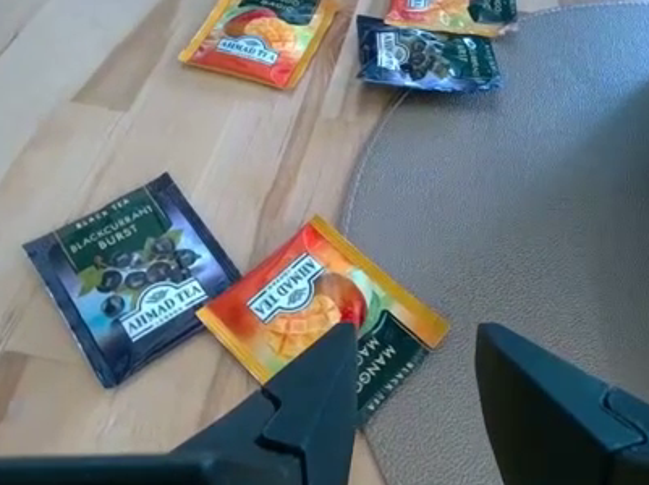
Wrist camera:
Prompt: Give me the width of the blue-black sachet at x=127, y=299, please.
Response: about 6cm

Prompt: Q: distance between the blue-black sachet at x=127, y=299 and the orange sachet at x=319, y=307?
Response: about 8cm

